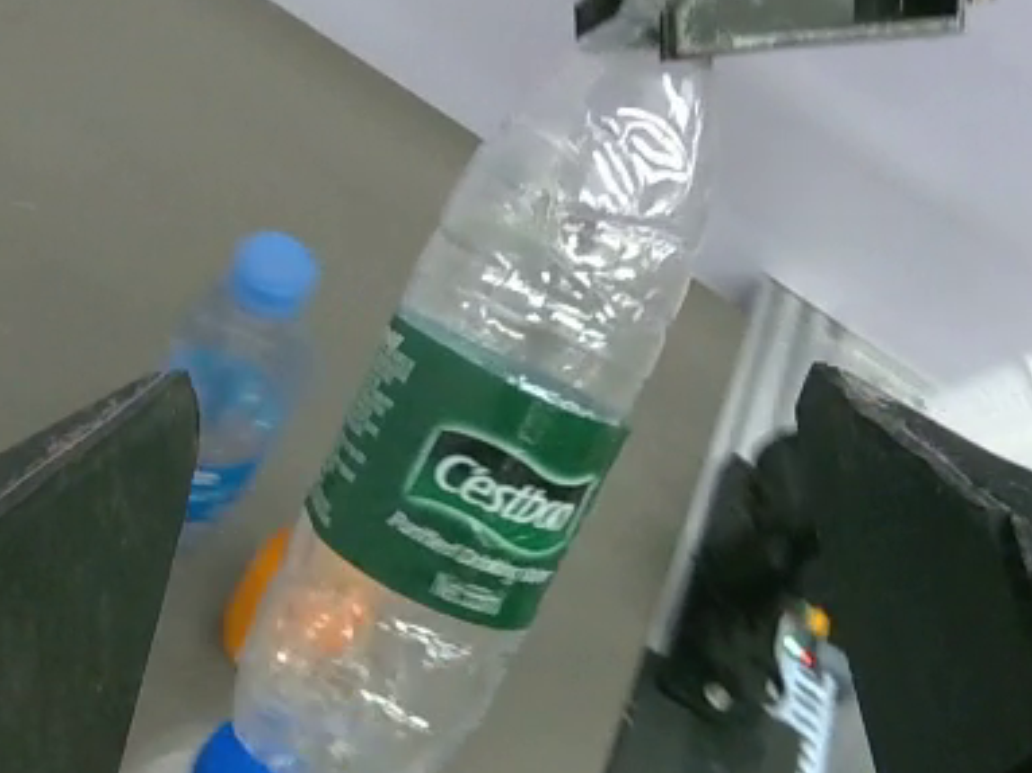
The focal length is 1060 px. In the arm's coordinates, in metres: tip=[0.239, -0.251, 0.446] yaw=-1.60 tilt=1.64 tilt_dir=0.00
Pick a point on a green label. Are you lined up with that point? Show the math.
Green label: pixel (456, 488)
Where the gripper would land, going straight down: (262, 740)
Offset right in the image: about 0.025 m
Offset up in the image: about 0.039 m
Image right, in the arm's axes = (cos(yaw), sin(yaw)) = (cos(-1.60), sin(-1.60)) = (-0.029, -1.000)
Image up, in the arm's axes = (-sin(yaw), cos(yaw)) = (1.000, -0.029)
Move = offset right * image right + offset up * image up = 0.025 * (-0.029, -1.000) + 0.039 * (1.000, -0.029) = (0.038, -0.026) m
Target = tip + move = (0.239, -0.251) + (0.038, -0.026) = (0.277, -0.277) m
Distance to move = sqrt(0.038^2 + (-0.026)^2) = 0.046 m
Lined up (within 0.02 m)? 0.046 >= 0.02, so no
